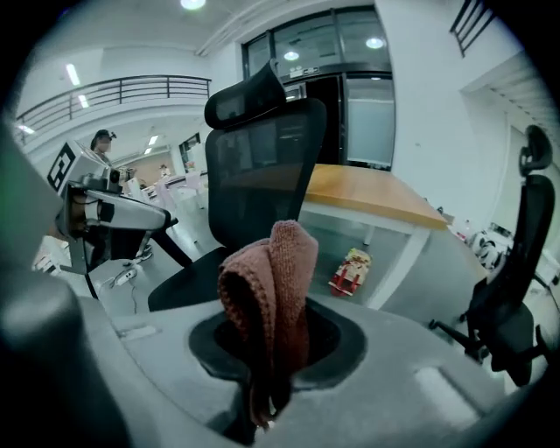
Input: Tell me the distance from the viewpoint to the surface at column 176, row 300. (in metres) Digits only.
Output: 0.39
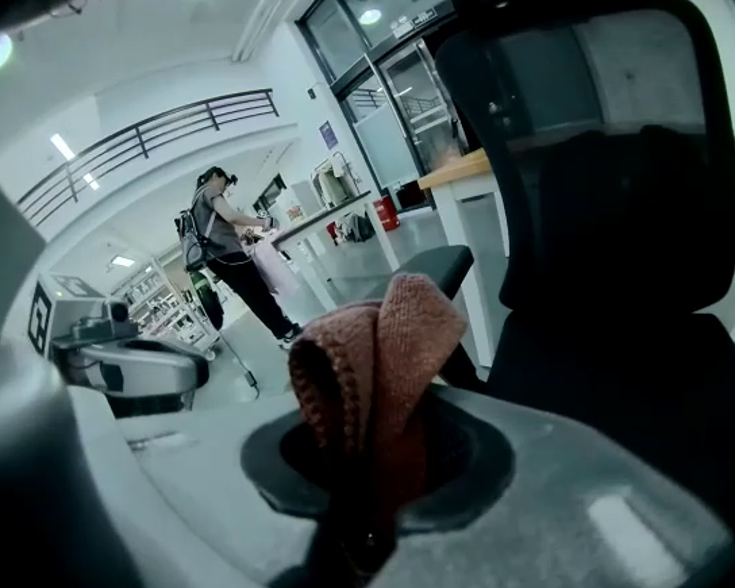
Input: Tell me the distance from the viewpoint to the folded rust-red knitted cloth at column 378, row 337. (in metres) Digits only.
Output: 0.08
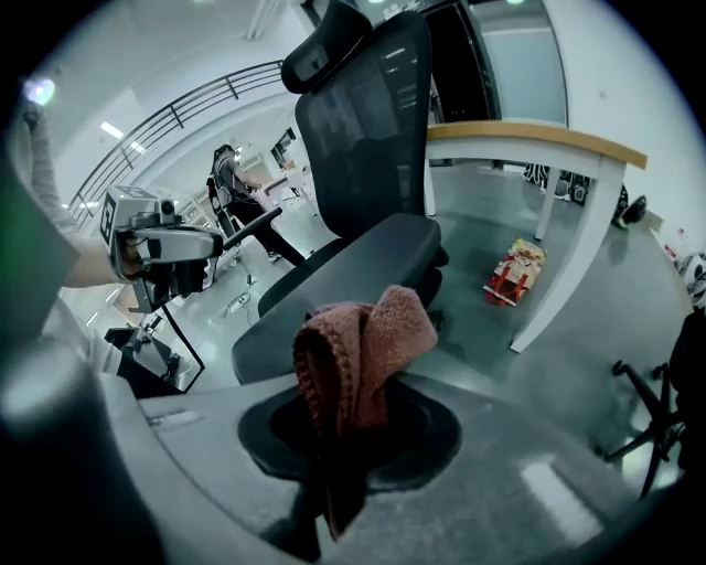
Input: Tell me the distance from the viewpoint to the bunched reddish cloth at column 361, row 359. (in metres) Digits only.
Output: 0.08
